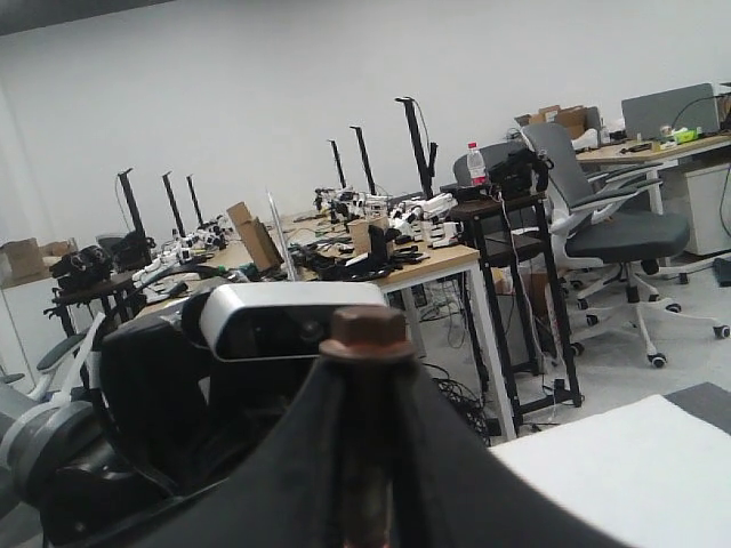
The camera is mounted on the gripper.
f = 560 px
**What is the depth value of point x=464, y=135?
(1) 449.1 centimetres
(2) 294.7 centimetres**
1

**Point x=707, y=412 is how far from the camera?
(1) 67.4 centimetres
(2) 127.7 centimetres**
1

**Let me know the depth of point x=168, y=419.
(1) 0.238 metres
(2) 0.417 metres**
1

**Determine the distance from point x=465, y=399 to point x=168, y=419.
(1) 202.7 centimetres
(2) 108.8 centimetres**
1

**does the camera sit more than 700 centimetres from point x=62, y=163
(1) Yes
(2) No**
2

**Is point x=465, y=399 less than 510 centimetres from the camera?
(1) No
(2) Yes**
2

